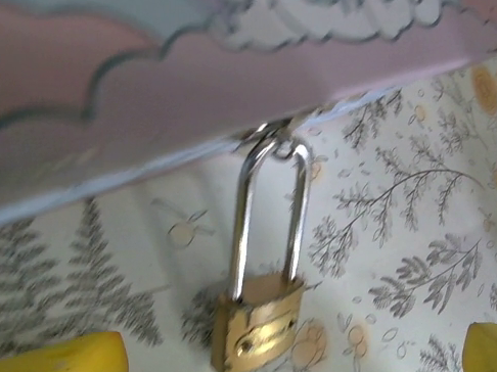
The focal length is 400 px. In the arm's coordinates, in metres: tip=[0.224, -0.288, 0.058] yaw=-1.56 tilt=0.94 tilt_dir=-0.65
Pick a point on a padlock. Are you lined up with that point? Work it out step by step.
Padlock: at (256, 324)
Where the gripper would land if lowered straight down: (234, 339)
Gap right in the picture ≈ 0.005 m
Gap up in the picture ≈ 0.005 m
Picture right, in the arm's axes = (cos(yaw), sin(yaw)) = (cos(-1.56), sin(-1.56)) = (0.011, -1.000)
Picture up, in the arm's axes = (-sin(yaw), cos(yaw)) = (1.000, 0.011)
Move = gap right · picture right + gap up · picture up = 0.005 · (0.011, -1.000) + 0.005 · (1.000, 0.011) = (0.005, -0.005) m
Target = tip + move = (0.224, -0.288) + (0.005, -0.005) = (0.229, -0.293) m
Length of the move = √(0.005² + (-0.005)²) = 0.007 m
Lined up (within 0.02 m)? 0.007 < 0.02, so yes
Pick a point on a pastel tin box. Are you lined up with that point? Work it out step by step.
Pastel tin box: at (161, 79)
Where the gripper would land if lowered straight down: (234, 339)
Gap right in the picture ≈ -0.049 m
Gap up in the picture ≈ 0.039 m
Picture right, in the arm's axes = (cos(yaw), sin(yaw)) = (cos(-1.56), sin(-1.56)) = (0.011, -1.000)
Picture up, in the arm's axes = (-sin(yaw), cos(yaw)) = (1.000, 0.011)
Move = gap right · picture right + gap up · picture up = -0.049 · (0.011, -1.000) + 0.039 · (1.000, 0.011) = (0.038, 0.049) m
Target = tip + move = (0.224, -0.288) + (0.038, 0.049) = (0.262, -0.239) m
Length of the move = √(0.038² + 0.049²) = 0.062 m
Lined up (within 0.02 m)? 0.062 ≥ 0.02, so no
